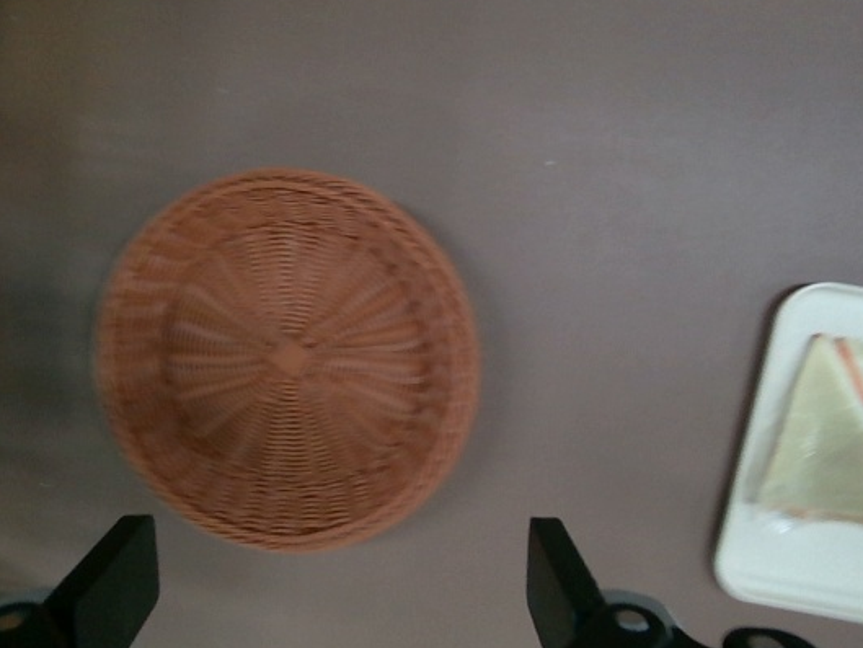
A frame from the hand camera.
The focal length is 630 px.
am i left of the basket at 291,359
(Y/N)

N

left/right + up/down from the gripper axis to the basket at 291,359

Left by 2.7 inches, down by 1.4 inches

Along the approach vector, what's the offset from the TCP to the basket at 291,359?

Around 13.8 inches

